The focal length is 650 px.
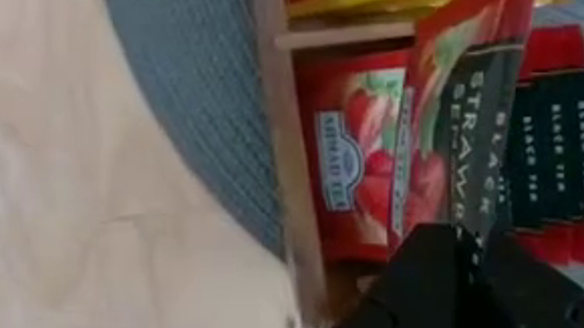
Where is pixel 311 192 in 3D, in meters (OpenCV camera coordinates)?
(0.006, 0.008, 0.196)

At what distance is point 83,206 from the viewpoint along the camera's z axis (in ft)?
0.761

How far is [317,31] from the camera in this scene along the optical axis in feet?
0.589

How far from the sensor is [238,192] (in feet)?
0.761

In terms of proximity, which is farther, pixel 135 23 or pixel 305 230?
pixel 135 23

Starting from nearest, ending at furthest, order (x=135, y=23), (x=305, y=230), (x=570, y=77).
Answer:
1. (x=570, y=77)
2. (x=305, y=230)
3. (x=135, y=23)

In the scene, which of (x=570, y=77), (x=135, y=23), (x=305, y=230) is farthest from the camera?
(x=135, y=23)

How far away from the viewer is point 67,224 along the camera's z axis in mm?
232

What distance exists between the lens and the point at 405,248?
93mm

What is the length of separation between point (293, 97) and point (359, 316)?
113 millimetres

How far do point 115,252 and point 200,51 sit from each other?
0.240 feet

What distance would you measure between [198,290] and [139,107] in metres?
0.066

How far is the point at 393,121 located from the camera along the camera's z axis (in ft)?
0.601

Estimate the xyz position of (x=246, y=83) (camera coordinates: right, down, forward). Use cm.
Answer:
(-1.5, -2.7, 22.7)

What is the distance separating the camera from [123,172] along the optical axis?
231 millimetres

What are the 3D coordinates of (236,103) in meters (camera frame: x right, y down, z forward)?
(-0.018, -0.021, 0.228)

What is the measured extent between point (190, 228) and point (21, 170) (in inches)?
2.23

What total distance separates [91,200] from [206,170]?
38mm

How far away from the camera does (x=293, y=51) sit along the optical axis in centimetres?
18.6

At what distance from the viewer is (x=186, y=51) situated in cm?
22.5

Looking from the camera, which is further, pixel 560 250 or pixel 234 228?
pixel 234 228

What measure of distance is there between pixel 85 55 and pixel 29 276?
0.075 m
